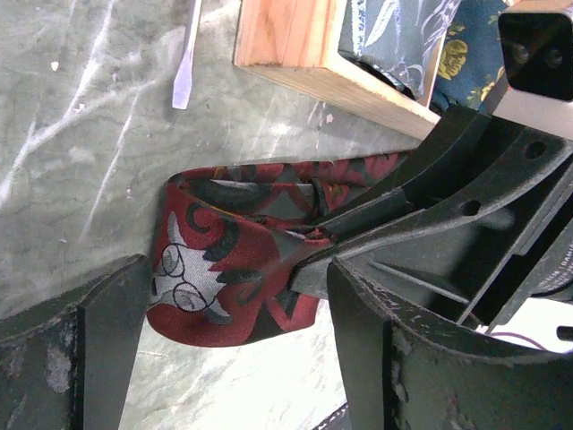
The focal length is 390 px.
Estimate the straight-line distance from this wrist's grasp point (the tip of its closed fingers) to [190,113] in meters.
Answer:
0.066

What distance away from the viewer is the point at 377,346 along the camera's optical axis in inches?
3.54

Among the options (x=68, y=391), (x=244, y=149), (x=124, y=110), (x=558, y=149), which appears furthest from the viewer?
(x=244, y=149)

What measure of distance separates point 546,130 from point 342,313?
14.1 cm

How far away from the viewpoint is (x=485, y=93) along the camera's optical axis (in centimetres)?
27.7

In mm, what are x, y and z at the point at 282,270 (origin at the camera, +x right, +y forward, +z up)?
(-2, 162, -23)

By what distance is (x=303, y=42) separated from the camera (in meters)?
0.150

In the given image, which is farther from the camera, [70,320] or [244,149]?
[244,149]

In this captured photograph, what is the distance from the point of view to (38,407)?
0.068m

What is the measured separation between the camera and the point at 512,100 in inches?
8.09

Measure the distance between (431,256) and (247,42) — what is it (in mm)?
125

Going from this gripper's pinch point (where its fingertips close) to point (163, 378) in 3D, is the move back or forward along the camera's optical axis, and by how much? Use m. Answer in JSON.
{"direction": "forward", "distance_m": 0.035}

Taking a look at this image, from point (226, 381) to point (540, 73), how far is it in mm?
226

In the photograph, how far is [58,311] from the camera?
0.084 metres

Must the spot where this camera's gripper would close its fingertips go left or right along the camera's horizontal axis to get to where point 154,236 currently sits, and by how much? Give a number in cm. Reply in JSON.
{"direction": "left", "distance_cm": 3.7}

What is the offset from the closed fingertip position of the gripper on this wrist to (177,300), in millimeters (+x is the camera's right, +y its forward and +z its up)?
(-23, -1, -15)

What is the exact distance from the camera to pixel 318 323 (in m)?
0.299

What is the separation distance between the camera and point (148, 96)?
0.143 metres

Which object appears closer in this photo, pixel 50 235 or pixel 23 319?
pixel 23 319

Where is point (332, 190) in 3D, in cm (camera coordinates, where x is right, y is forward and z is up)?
(2.7, 23.8, 1.5)

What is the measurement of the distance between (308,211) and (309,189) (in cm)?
1.3

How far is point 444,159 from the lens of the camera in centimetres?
19.0

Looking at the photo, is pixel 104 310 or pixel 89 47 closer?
pixel 104 310

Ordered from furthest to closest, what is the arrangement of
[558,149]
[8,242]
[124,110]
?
[558,149], [124,110], [8,242]

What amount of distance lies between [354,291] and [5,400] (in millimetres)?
82

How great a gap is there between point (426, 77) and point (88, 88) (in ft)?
0.600

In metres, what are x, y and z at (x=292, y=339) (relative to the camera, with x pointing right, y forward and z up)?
(0.003, 0.273, -0.087)
